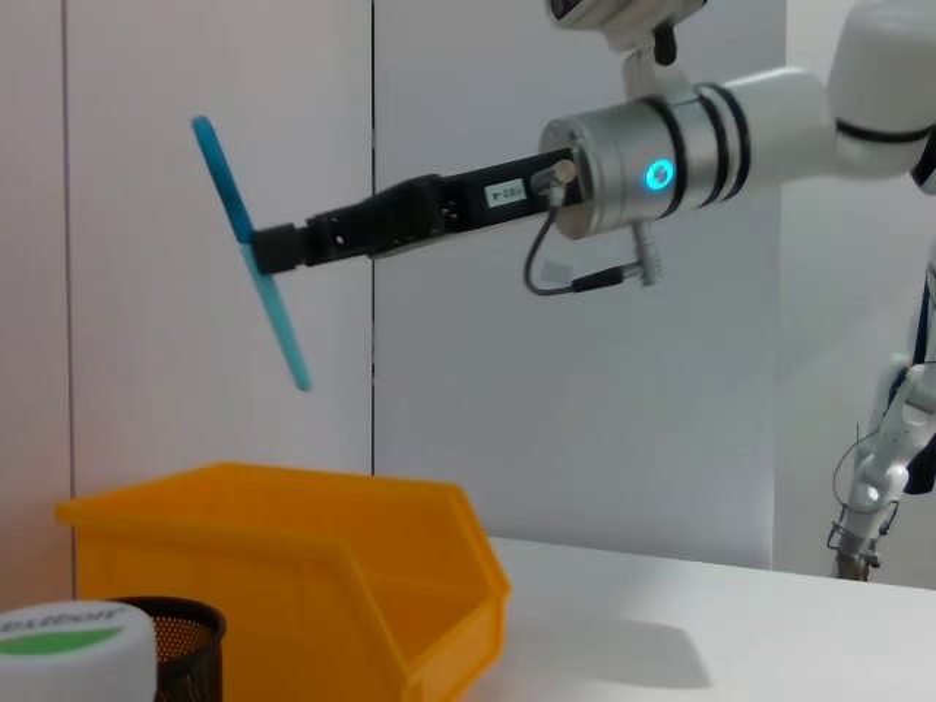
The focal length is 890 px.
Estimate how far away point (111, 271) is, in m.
0.592
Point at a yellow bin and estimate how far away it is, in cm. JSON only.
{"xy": [277, 562], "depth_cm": 43.5}
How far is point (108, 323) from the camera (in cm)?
59.2
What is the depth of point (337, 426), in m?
0.875
